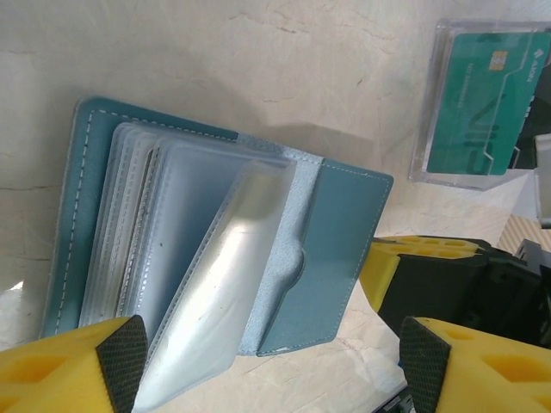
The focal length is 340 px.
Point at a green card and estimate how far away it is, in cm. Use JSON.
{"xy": [483, 104], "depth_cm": 21.7}
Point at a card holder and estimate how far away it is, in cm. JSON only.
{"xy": [343, 249], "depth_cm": 17.2}
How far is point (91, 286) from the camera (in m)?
0.103
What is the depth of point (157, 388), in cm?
11.5
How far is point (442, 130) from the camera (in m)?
0.230
